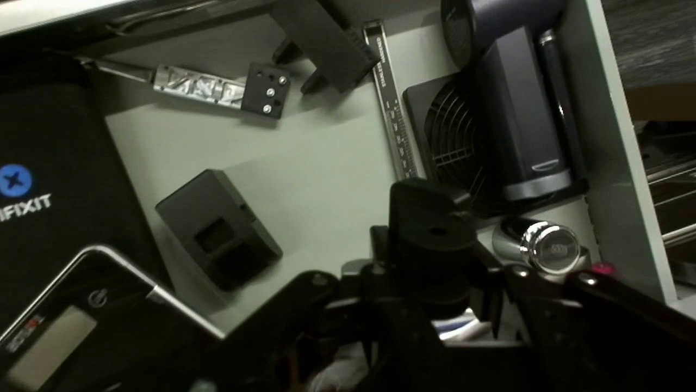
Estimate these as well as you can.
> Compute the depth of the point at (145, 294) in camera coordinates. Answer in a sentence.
Looking through the camera, the point at (145, 294) is about 0.275 m away.
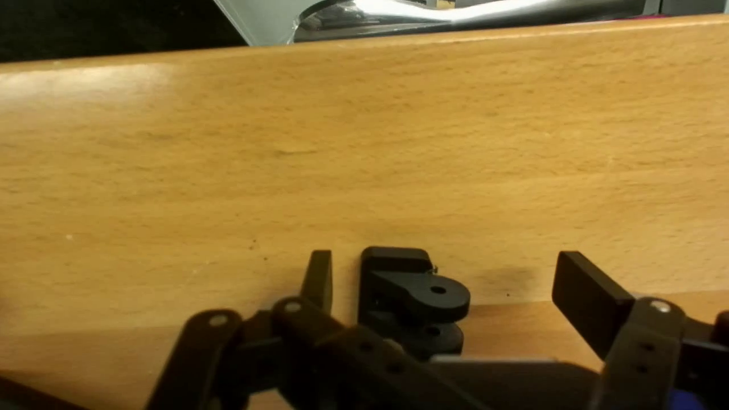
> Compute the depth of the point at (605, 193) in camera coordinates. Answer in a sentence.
Looking through the camera, the point at (605, 193) is about 0.175 m away.
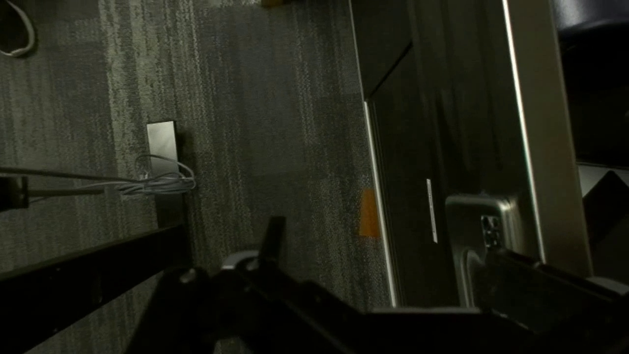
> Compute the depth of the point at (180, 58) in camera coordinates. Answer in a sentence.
Looking through the camera, the point at (180, 58) is about 0.986 m away.
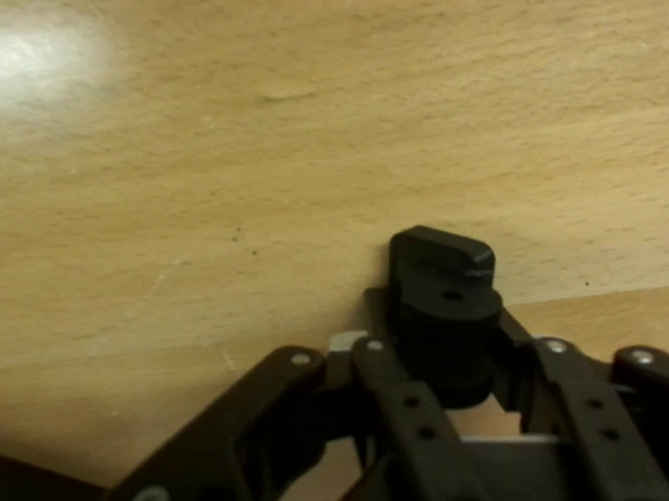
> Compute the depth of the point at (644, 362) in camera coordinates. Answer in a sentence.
Looking through the camera, the point at (644, 362) is about 0.117 m away.
